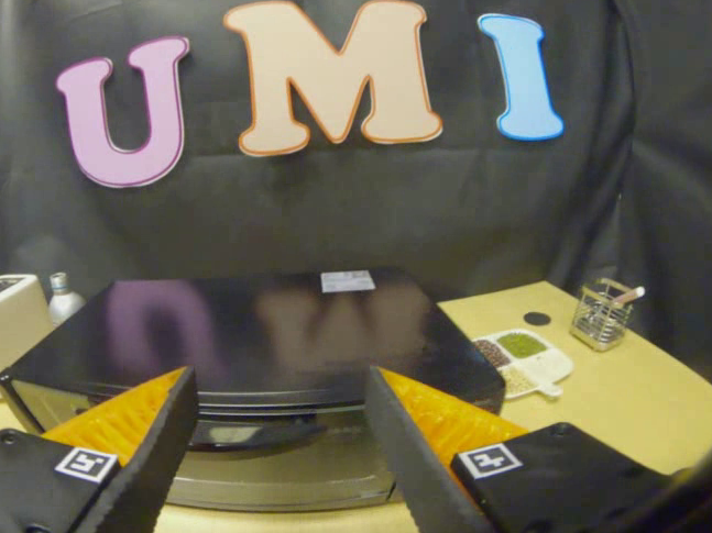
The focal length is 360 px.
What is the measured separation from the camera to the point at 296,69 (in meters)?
0.499

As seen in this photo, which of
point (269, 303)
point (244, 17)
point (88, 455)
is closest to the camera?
point (88, 455)

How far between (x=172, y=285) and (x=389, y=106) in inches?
18.58

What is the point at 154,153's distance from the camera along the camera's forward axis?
52.4cm

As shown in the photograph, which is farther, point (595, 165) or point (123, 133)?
point (595, 165)

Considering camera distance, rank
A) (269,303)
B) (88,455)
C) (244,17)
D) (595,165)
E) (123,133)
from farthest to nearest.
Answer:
1. (595,165)
2. (123,133)
3. (244,17)
4. (269,303)
5. (88,455)

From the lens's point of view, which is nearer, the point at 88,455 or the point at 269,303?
the point at 88,455

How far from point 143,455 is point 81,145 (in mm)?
693

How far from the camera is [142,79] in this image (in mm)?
466

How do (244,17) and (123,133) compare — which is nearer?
(244,17)

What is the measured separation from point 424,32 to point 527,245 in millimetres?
529

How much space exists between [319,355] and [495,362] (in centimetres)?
36.6

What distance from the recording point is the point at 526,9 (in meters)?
0.516

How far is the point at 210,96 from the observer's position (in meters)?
0.498

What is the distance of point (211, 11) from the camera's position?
0.434 m

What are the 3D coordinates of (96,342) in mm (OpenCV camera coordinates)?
(-192, 73, 217)

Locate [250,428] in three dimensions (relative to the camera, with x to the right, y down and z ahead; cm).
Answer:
(-5.3, 10.4, 17.4)

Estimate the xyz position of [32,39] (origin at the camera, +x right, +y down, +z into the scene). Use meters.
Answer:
(-0.665, -0.550, 0.365)

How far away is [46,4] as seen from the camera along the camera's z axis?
1.099 ft

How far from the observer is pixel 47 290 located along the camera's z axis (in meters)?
0.585

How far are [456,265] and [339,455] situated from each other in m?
0.562

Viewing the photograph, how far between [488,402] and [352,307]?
5.79 inches

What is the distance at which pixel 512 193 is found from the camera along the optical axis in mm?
663
